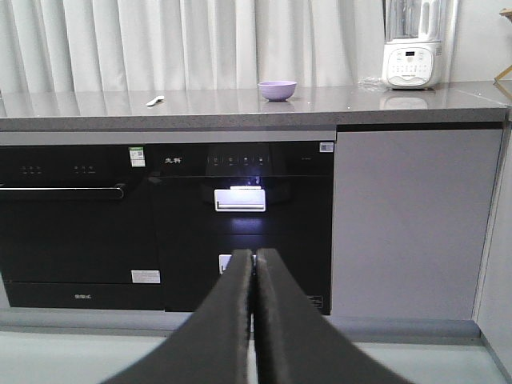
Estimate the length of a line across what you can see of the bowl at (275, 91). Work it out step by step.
Actual size: about 10.9 cm
Edge pixels: (261, 91), (294, 91)
Size in pixels = 294 - 261 = 33 px
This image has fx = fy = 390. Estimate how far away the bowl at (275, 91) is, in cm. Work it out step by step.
Distance = focal length * actual size / size in pixels = 390 * 10.9 / 33 = 128.8 cm
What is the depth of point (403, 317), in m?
1.346
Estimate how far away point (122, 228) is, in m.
1.322
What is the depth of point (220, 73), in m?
1.729
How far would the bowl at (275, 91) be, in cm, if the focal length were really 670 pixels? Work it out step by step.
Distance = focal length * actual size / size in pixels = 670 * 10.9 / 33 = 221.3 cm
